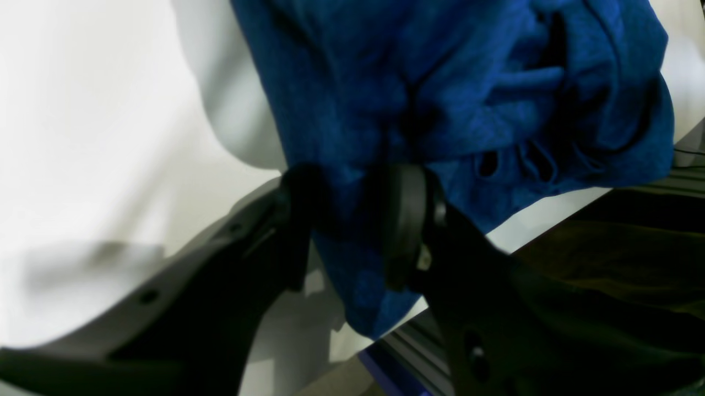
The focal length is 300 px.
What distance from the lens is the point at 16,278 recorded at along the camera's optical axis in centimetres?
8.8

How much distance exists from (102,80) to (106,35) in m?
0.013

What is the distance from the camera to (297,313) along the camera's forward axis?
13.6 cm

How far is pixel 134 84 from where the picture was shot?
0.094 metres

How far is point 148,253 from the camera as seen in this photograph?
0.103 meters

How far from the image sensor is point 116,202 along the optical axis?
0.097 meters

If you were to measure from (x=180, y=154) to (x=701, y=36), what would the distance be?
485 millimetres

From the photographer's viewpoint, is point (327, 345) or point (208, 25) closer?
point (208, 25)

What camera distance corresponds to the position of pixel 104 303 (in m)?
0.099

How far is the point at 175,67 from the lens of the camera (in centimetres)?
9.9

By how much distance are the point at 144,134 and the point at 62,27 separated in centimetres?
3.5

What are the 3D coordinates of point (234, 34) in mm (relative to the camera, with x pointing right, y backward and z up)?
(-44, -105, 59)

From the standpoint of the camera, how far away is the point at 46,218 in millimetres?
89

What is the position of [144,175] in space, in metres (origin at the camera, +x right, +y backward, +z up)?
(-0.071, -0.099, 0.009)

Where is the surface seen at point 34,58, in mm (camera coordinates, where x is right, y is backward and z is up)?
(-92, -83, 41)

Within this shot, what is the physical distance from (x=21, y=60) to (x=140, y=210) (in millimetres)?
51

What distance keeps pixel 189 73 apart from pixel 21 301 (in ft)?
0.288

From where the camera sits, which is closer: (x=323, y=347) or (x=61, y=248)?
(x=61, y=248)

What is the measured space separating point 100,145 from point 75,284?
4.5cm

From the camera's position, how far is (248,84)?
10.9 cm

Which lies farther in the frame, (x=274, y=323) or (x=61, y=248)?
(x=274, y=323)
